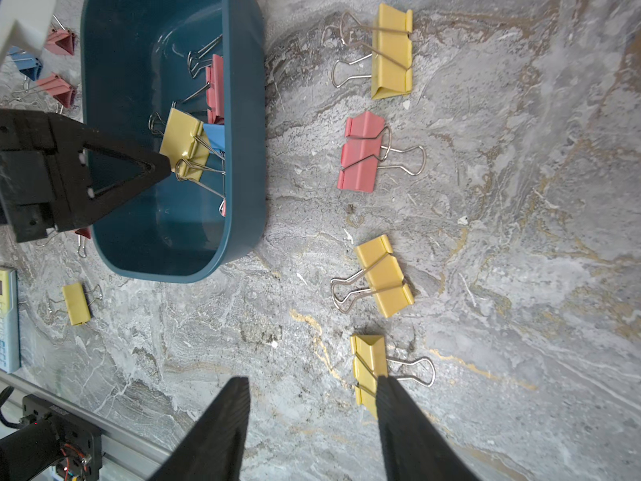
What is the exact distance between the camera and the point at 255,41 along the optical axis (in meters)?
0.211

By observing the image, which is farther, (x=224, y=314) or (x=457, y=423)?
(x=224, y=314)

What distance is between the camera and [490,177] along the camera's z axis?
178mm

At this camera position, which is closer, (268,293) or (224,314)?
(268,293)

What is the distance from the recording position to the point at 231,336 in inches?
10.56

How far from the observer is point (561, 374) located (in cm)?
17.1

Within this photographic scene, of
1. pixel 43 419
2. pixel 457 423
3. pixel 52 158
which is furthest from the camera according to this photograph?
pixel 43 419

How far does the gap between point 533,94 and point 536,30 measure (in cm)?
3.5

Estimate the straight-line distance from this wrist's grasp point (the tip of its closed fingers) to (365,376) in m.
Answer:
0.124

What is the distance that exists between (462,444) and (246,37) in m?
0.316

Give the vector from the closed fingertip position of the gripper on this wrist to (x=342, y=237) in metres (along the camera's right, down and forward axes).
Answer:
(0.019, -0.052, 0.123)

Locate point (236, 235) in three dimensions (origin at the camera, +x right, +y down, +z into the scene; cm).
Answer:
(-6.0, -0.3, 19.0)

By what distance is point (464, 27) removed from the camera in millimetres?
179

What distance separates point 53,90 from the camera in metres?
0.337

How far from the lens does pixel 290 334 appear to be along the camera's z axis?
0.243 meters

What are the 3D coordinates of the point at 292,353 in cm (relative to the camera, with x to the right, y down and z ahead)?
(-2.6, 9.5, 24.3)

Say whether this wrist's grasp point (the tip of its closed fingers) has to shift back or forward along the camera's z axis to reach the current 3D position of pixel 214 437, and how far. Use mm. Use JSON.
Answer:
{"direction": "back", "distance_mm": 31}

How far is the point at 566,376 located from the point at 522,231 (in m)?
0.087

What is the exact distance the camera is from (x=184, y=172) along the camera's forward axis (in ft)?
0.812

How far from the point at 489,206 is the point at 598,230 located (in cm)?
5.6

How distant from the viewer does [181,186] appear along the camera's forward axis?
278mm

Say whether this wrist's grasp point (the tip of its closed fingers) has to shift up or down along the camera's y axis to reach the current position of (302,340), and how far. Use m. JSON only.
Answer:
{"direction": "down", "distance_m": 0.033}

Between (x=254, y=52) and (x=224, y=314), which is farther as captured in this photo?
(x=224, y=314)

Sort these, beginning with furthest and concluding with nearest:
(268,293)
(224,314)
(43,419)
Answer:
(43,419) → (224,314) → (268,293)

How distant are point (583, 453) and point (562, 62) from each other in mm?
220

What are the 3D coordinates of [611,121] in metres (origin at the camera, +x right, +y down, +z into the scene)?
(0.165, -0.063, 0.155)

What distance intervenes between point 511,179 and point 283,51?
20.0 centimetres
